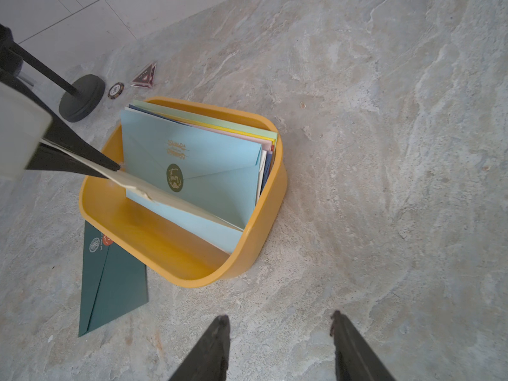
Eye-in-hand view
The green envelope seen at [113, 283]: left or right of the hand? left
How far does the green envelope seen at [113, 283] lie from the point of view of this shot, in cm? Round it. The green envelope seen at [113, 283] sits about 28cm away.
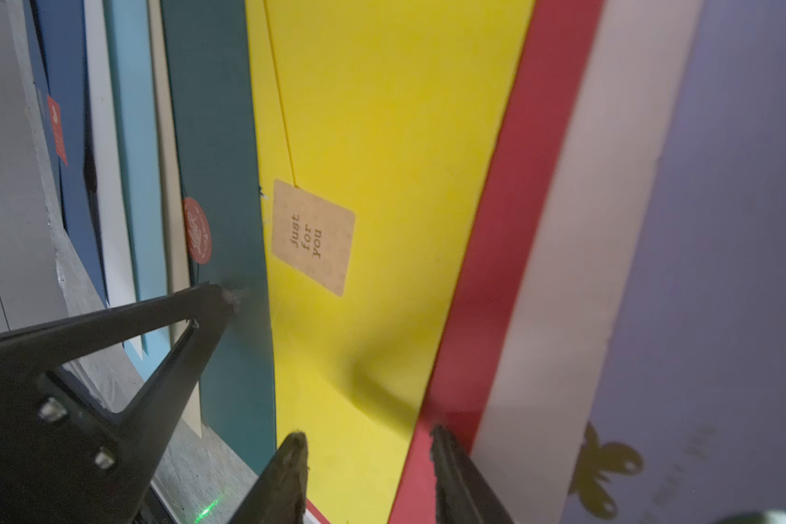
How far does the yellow envelope seen at [385, 51] lie from the point of view of this shot, in cm? Round it. The yellow envelope seen at [385, 51] sits about 8cm away.
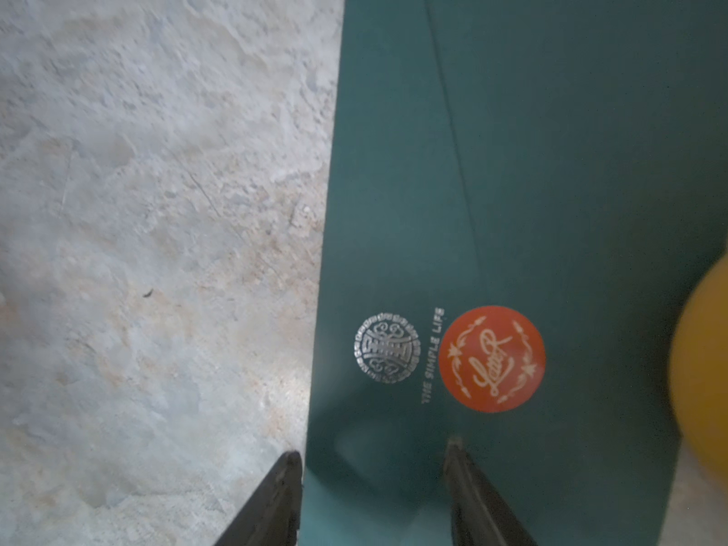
How far does the green envelope seen at [544, 129] lie from the point of view of this shot, in cm? Round it. The green envelope seen at [544, 129] sits about 9cm away.
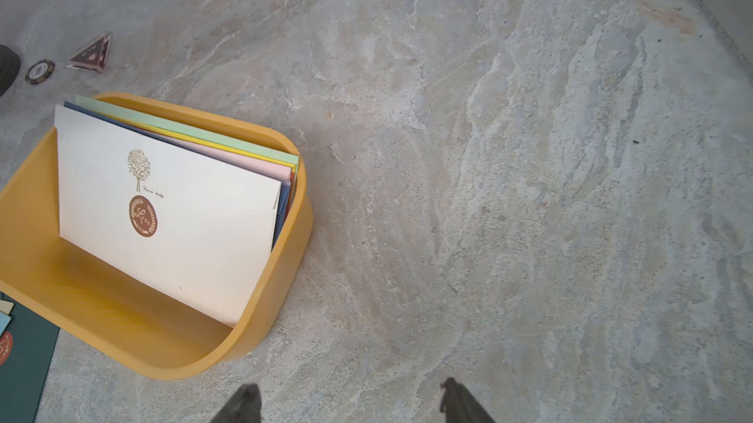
How far does the storage box seen at [124, 318] lie from the point of view of this shot, in cm? Round it. The storage box seen at [124, 318] sits about 24cm away.
